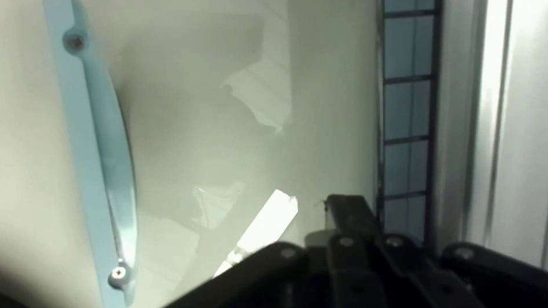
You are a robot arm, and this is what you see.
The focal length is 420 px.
Input: Please tell me the depth of the surface at (211, 227) as seen from the camera.
a. 3in
b. 5in
c. 18in
d. 9in
Output: d.
Input: Hey, which is nearer the camera, the surface at (90, 143) or the surface at (2, 79)?
a. the surface at (2, 79)
b. the surface at (90, 143)
Output: b.
Input: What distance separates the surface at (22, 131) from the camera?
a. 12in
b. 5in
c. 18in
d. 8in
Output: d.
Input: The surface at (147, 64) and the surface at (96, 216): which one is nearer to the camera?
a. the surface at (147, 64)
b. the surface at (96, 216)
Output: b.
Input: Would you say the surface at (72, 272) lies more than 20in from where the camera is?
a. No
b. Yes
Output: a.
